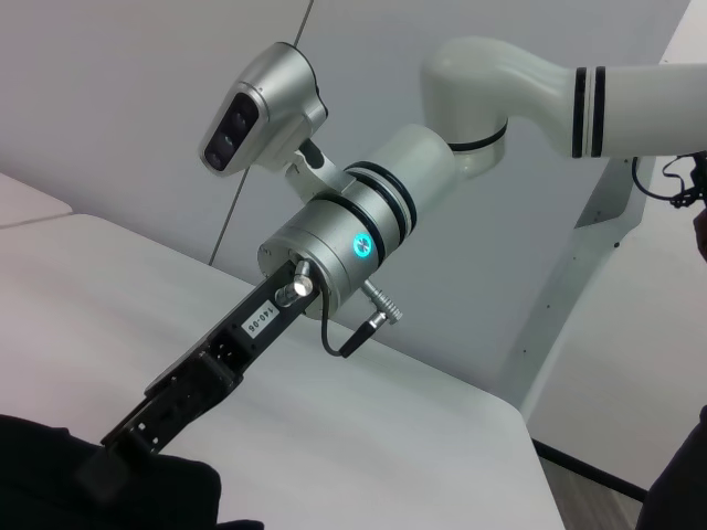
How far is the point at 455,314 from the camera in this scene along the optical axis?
80.8 cm

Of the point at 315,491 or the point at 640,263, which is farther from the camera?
the point at 640,263

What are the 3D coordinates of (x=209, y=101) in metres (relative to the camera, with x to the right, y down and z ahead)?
(-0.160, -0.197, 0.792)

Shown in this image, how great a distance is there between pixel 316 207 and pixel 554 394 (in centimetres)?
228.0

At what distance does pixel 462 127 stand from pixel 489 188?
308 mm

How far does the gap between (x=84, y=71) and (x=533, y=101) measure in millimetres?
562

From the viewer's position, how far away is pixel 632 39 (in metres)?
0.726

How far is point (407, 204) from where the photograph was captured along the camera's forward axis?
42.9 cm

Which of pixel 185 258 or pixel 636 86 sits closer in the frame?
pixel 636 86

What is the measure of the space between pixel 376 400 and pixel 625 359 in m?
2.048

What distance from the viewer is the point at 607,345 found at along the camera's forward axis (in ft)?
7.929

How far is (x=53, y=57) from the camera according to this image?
79.8cm

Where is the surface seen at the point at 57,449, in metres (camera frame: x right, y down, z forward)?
(-0.151, 0.095, 0.356)

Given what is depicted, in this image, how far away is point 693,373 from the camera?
2.426 meters

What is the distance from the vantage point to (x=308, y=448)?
0.497 meters

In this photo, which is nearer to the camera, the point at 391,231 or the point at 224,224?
the point at 391,231

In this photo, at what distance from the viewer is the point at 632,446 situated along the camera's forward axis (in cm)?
252.5

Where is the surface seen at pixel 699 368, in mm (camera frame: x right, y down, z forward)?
(1259, 355, 2419)

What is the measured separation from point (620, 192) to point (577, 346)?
0.865m

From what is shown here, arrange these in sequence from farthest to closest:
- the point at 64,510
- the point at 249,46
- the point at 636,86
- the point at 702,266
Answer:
the point at 702,266
the point at 249,46
the point at 636,86
the point at 64,510

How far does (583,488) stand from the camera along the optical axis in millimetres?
2640

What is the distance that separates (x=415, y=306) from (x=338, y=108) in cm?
25.1

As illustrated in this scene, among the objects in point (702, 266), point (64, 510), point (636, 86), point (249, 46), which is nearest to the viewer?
point (64, 510)
